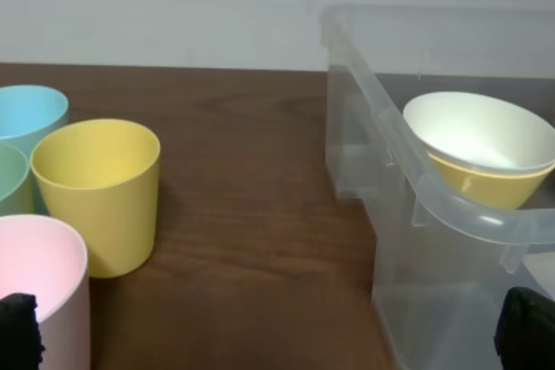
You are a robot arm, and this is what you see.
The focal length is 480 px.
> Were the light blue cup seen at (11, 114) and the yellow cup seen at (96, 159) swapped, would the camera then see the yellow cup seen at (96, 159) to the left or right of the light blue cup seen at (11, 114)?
Left
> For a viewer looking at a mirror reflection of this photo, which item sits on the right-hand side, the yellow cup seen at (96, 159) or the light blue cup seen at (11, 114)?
The light blue cup
